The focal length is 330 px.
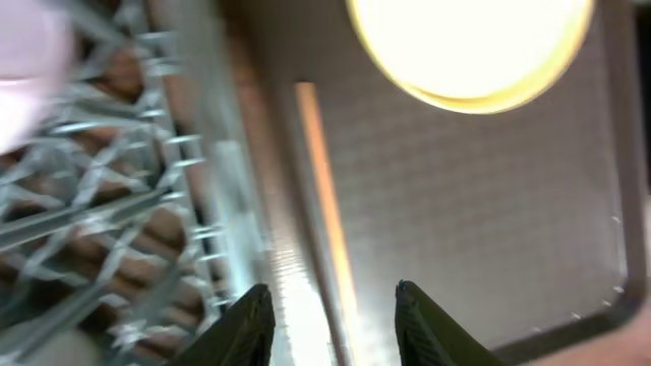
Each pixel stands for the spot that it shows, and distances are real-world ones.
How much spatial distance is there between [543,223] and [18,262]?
1.298 ft

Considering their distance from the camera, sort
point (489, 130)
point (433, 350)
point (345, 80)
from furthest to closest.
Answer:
1. point (489, 130)
2. point (345, 80)
3. point (433, 350)

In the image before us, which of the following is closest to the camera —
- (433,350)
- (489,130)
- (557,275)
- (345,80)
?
(433,350)

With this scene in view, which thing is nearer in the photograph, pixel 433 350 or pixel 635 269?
pixel 433 350

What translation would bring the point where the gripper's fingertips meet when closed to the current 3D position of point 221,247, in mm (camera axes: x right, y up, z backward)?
(-74, -11, -137)

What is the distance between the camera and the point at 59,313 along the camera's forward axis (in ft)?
0.598

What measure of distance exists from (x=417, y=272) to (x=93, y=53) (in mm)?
279

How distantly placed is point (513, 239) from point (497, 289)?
45 mm

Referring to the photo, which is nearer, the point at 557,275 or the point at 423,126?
the point at 423,126

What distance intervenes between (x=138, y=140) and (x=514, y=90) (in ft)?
0.898

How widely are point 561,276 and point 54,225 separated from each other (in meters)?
0.403

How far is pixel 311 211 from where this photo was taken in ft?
0.818

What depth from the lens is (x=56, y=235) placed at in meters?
0.216

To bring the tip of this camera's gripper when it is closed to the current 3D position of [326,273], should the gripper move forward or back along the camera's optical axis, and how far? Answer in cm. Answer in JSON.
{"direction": "forward", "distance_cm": 16.2}

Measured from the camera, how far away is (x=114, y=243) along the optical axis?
22.0 cm

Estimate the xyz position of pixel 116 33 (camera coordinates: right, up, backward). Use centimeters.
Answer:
(-13.3, 9.5, -20.6)

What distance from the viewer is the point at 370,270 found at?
26.4 centimetres

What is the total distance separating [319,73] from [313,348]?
212 mm

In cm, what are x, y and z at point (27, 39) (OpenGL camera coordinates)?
(-14.1, 6.8, -15.4)

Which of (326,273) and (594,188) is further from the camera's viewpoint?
(594,188)

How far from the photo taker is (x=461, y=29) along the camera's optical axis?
9.78 inches

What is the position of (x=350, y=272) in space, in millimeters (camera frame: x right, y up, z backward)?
(18, -70, -261)

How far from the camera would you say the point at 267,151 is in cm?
23.8

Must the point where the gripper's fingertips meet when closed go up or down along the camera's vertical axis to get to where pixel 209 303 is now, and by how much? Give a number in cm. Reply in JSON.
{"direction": "down", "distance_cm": 5.4}

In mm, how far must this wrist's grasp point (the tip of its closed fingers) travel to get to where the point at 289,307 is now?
175

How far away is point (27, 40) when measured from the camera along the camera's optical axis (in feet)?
0.506

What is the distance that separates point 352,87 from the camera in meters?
0.244
